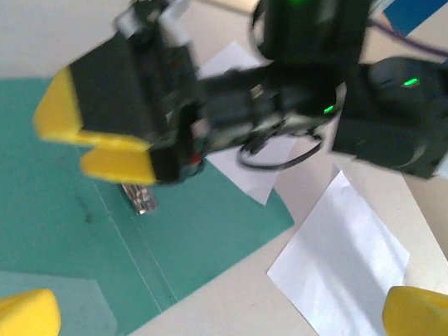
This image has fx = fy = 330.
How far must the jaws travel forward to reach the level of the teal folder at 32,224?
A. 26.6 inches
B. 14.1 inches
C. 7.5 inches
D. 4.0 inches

C.

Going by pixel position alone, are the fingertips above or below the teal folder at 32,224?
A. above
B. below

B.

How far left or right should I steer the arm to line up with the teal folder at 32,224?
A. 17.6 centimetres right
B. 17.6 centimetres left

B.

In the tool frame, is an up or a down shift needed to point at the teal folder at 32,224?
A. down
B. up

A.

